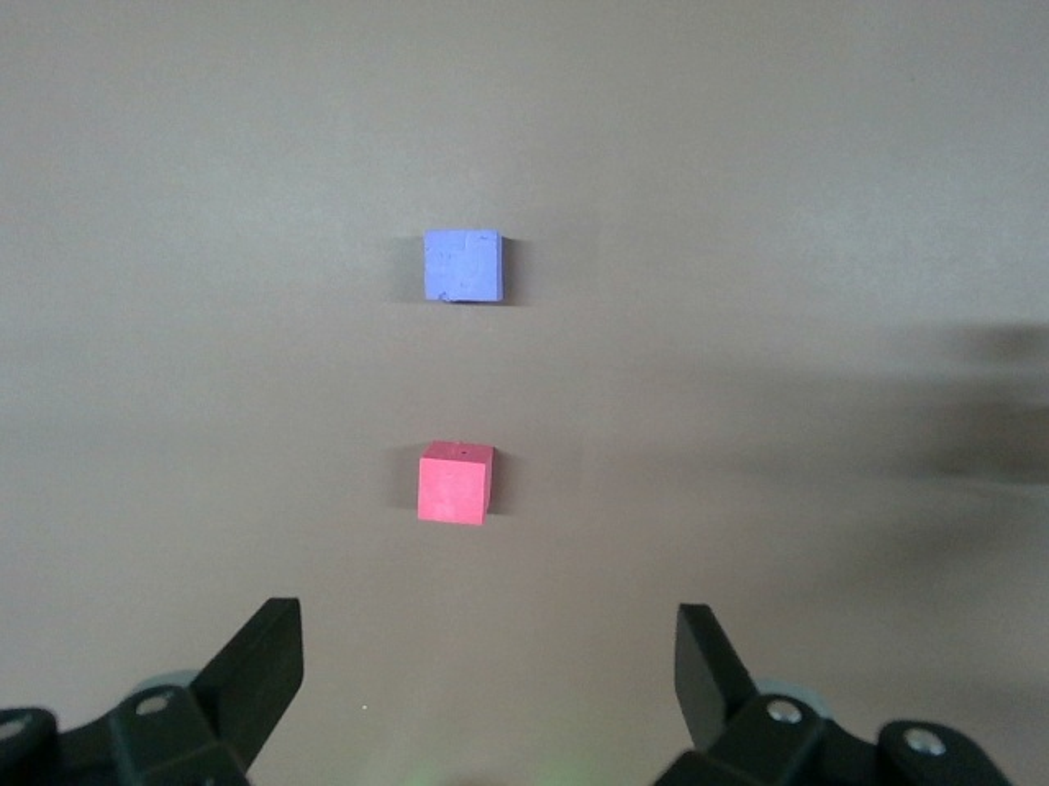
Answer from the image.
The red-pink cube at [453, 467] is roughly 0.062 m across.
The estimated width of the purple-blue cube at [464, 257] is 0.064 m.
The actual distance between the red-pink cube at [453, 467] and the purple-blue cube at [464, 257] is close to 0.185 m.
Looking through the camera, the red-pink cube at [453, 467] is about 0.571 m away.
